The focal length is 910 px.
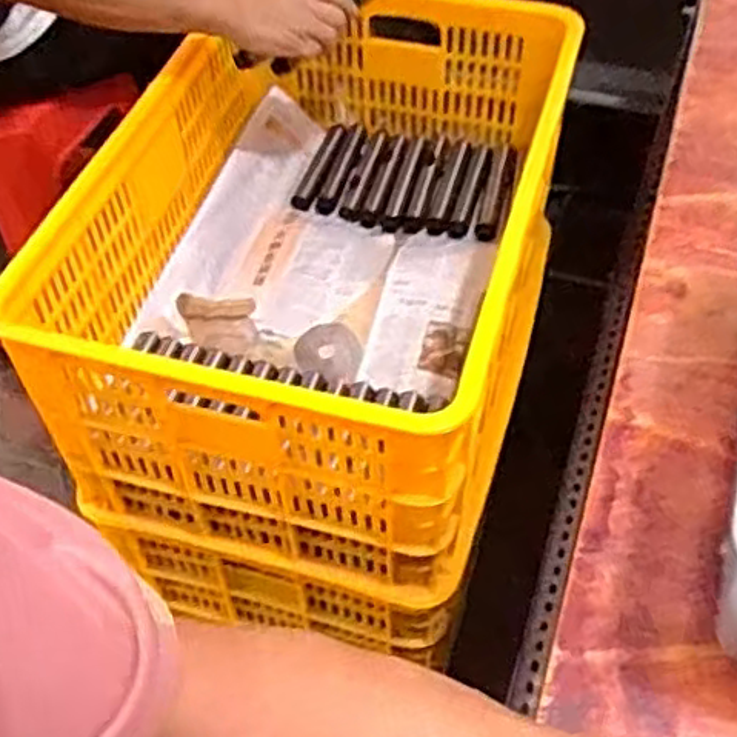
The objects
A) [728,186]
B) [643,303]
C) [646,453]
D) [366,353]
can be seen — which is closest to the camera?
[646,453]

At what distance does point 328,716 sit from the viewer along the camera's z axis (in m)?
0.381

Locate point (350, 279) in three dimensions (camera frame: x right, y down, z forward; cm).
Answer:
(-2.1, -10.3, 104.4)

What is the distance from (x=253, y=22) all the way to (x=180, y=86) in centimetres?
10.1

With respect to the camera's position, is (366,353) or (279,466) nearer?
(279,466)

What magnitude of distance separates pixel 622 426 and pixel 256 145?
726 millimetres

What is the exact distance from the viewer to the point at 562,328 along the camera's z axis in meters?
1.422

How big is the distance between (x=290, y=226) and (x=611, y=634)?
0.709 metres

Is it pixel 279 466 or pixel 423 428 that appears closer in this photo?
pixel 423 428

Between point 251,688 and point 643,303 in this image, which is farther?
point 643,303

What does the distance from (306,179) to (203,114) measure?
0.540ft

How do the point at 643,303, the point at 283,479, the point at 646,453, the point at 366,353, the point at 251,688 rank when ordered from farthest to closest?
the point at 366,353, the point at 283,479, the point at 643,303, the point at 646,453, the point at 251,688

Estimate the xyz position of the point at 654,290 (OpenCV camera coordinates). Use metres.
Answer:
(0.208, -0.057, 0.662)

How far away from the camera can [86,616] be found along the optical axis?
0.321 metres

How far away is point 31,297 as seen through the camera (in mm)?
780

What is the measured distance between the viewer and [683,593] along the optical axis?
20.92 inches

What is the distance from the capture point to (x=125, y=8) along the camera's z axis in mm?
844

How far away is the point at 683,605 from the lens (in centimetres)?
52.8

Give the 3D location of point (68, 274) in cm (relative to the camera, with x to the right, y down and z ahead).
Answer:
(-27.8, -8.7, 84.2)

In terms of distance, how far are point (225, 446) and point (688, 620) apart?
1.369 feet

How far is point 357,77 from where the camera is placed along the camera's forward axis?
1.150 metres

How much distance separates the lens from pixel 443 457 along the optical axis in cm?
70.9

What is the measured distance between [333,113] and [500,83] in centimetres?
22.7
